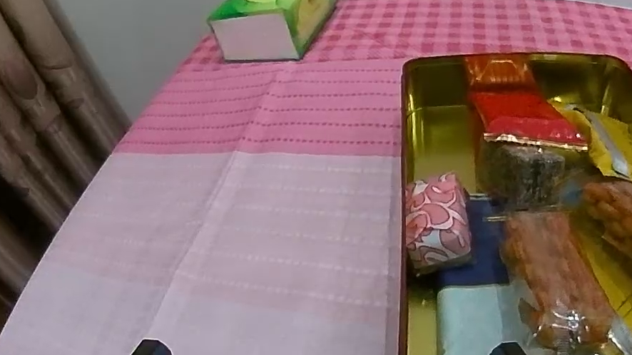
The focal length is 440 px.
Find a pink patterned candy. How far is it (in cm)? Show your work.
Location: (437, 224)
Edge pixels: (403, 228), (468, 218)
Apparent size = √((468 − 403)² + (228 − 218)²) = 66 px
Real size ≈ 3.3 cm
Distance = focal length × real size / apparent size = 440 × 3.3 / 66 = 22.0 cm
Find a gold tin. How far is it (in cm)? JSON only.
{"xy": [426, 112], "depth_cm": 31.9}
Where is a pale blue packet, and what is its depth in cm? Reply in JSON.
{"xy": [469, 330], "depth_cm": 19.4}
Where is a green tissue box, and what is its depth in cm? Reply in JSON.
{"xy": [273, 9], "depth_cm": 38.1}
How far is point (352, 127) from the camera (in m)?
0.33
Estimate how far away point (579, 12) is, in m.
0.39
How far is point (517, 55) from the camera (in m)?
0.28
